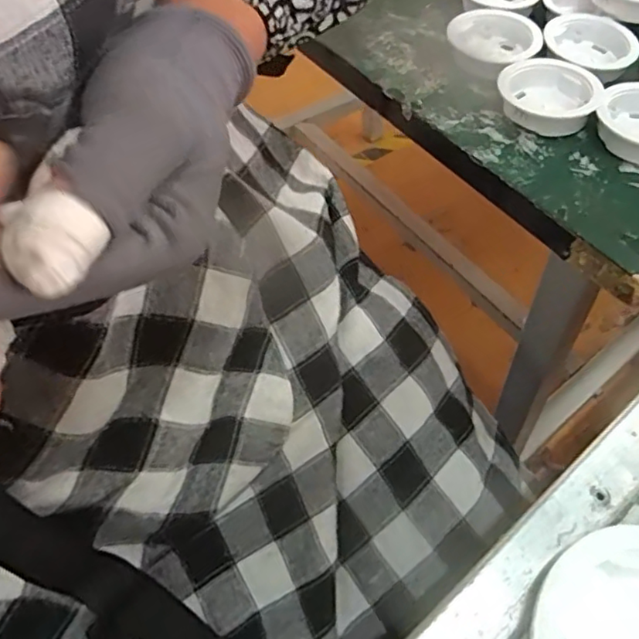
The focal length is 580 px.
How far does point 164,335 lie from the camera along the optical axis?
30.8 centimetres

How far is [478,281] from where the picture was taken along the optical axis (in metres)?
1.003

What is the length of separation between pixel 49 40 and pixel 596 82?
0.337 metres

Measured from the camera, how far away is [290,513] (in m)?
0.370

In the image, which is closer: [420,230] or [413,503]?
[413,503]

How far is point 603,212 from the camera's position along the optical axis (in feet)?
1.072

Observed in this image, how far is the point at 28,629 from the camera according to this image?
33.4 cm

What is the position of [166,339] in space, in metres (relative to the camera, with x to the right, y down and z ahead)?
(-0.072, 0.007, 0.310)

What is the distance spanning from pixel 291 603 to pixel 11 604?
13.9cm

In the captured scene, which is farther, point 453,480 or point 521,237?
point 521,237

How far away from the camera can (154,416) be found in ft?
1.059

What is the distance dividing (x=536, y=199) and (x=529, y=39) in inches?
6.81

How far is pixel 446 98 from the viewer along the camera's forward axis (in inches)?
15.65

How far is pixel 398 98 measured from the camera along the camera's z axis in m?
0.400

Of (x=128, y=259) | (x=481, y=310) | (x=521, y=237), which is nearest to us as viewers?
(x=128, y=259)

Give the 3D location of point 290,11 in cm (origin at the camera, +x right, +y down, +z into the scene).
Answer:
(-1.3, -14.5, 25.9)

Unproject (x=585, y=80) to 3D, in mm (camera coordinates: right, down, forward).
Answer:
(189, -170, 366)

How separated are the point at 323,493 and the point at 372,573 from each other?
6.3 cm

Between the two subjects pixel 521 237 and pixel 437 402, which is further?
pixel 521 237

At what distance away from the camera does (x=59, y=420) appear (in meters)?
0.281

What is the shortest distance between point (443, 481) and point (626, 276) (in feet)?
0.562

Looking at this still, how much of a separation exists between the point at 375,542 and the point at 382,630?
0.053 m

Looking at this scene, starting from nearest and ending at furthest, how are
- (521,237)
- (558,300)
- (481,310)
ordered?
(558,300), (481,310), (521,237)
